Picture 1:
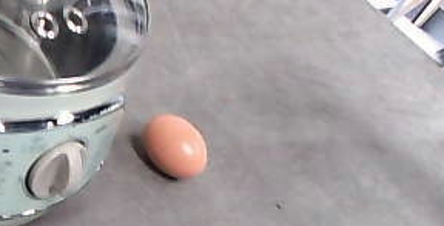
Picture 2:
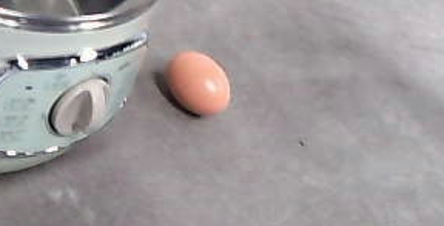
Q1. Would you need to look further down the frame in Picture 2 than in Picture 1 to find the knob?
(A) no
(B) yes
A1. A

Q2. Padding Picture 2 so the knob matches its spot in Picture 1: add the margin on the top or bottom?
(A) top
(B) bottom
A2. A

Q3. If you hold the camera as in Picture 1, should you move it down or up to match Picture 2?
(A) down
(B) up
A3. A

